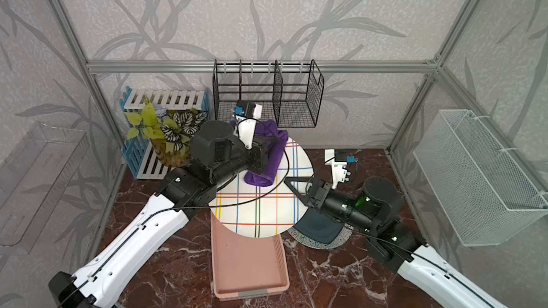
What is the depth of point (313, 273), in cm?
88.5
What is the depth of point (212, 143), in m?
0.459
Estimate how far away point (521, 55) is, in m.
0.700
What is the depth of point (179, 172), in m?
0.503
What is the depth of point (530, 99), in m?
0.679
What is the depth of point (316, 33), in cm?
90.4
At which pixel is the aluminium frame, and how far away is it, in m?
(265, 66), 0.938 m
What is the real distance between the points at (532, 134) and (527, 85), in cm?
12.1
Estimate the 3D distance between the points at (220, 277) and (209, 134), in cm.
55.4
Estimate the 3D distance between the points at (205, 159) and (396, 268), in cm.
39.6
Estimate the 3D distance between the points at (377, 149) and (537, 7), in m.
0.666
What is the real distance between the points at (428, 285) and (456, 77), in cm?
74.8
